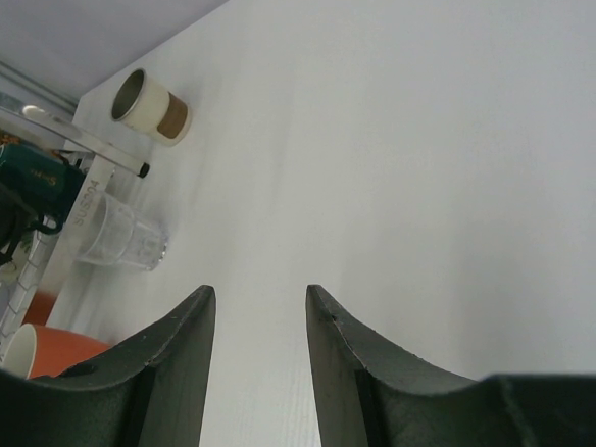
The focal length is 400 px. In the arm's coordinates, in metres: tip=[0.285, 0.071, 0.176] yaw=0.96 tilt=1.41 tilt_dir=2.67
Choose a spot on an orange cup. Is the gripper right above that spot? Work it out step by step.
Orange cup: pixel (41, 350)
Spot straight below the gripper: (416, 360)
Error right in the image ≈ -0.344 m
Error up in the image ≈ 0.034 m
Image right, in the arm's axes = (cos(yaw), sin(yaw)) = (cos(0.96), sin(0.96)) = (0.574, 0.819)
Image up, in the arm's axes = (-sin(yaw), cos(yaw)) = (-0.819, 0.574)
Move = error right · image right + error up · image up = -0.344 · (0.574, 0.819) + 0.034 · (-0.819, 0.574) = (-0.225, -0.262) m
Goal = tip + move = (0.285, 0.071) + (-0.225, -0.262) = (0.060, -0.191) m
Distance to move = √((-0.225)² + (-0.262)²) = 0.345 m
Lined up (within 0.02 m)? 0.345 ≥ 0.02, so no
